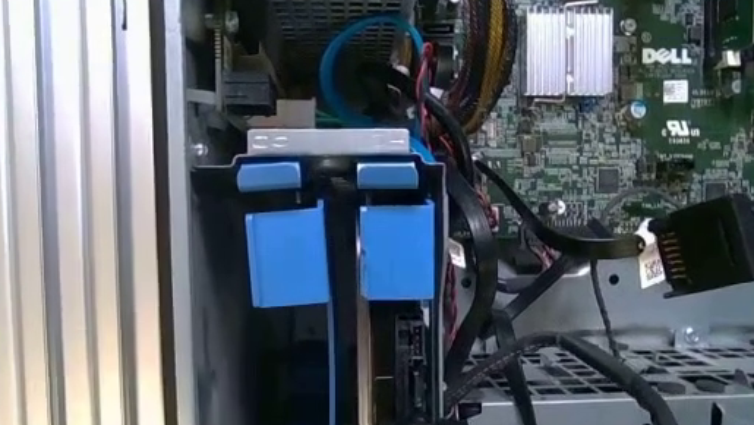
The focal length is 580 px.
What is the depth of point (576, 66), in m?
0.287
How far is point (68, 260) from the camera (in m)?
0.308
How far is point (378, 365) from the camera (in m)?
0.169
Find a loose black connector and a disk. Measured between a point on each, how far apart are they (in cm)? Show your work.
Loose black connector: at (704, 248), depth ≈ 9.2 cm
Disk: at (394, 248), depth ≈ 16.1 cm
Difference in the image plane ≈ 4.8 cm
Depth difference = 16.1 - 9.2 = 6.9 cm
Distance = √(difference in the image plane² + depth difference²) = √(4.8² + 6.9²) = 8.4 cm
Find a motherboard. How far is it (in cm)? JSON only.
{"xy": [611, 97], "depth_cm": 29.5}
